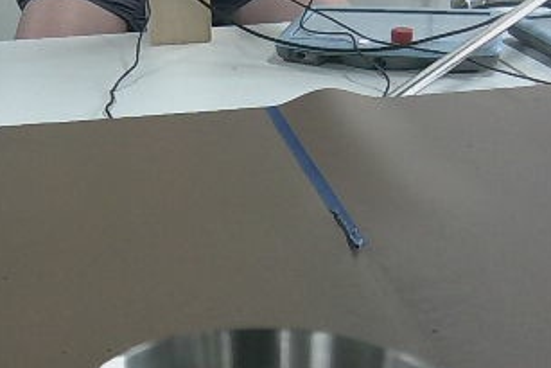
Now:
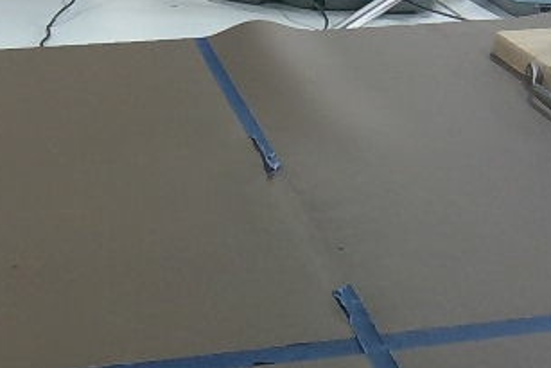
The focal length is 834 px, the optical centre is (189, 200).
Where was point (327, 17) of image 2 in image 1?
[388, 77]
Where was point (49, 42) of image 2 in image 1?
[115, 108]
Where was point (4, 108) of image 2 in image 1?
[84, 182]
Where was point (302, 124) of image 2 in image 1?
[382, 197]
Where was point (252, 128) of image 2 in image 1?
[332, 202]
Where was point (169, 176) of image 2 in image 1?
[253, 253]
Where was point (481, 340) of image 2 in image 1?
out of view
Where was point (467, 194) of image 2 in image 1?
out of view
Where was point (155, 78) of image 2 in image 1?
[230, 149]
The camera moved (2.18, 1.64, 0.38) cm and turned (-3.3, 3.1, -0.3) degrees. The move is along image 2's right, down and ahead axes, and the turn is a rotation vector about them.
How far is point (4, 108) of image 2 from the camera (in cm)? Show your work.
In image 1: (84, 182)
Lens distortion: small
With the camera's turn undone = (84, 182) rotated by (3.3, -3.1, 0.3) degrees = (38, 133)
Parallax in x = 38 - 4 = 34 px
Pixels from centre = 38 - 189 = -151 px
Depth = (focal length * move right - pixels from centre * move ahead) / parallax = (834 * 2.18 - (-151) * 0.38) / 34 = (1818.12 - (-57.38)) / 34 = 1875.5 / 34 = 55.2 cm
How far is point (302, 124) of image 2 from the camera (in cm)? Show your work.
In image 1: (382, 197)
Lens distortion: small
With the camera's turn undone = (382, 197) rotated by (3.3, -3.1, 0.3) degrees = (335, 150)
Parallax in x = 335 - 302 = 33 px
Pixels from centre = 335 - 189 = 146 px
Depth = (focal length * move right - pixels from centre * move ahead) / parallax = (834 * 2.18 - 146 * 0.38) / 33 = (1818.12 - 55.48) / 33 = 1762.64 / 33 = 53.4 cm
